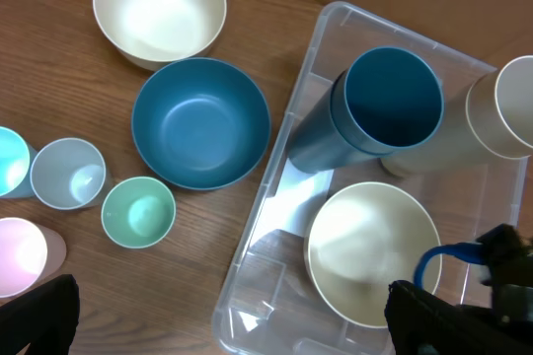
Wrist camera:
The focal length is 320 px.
Query: Rotating the image by a half turn, which half holds the white bowl at (371, 237), right or left?
Result: left
Query: Which way, left or right, should you tell someone standing in front of the camera and facing it to turn so the dark blue cup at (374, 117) is straight ahead?
Result: left
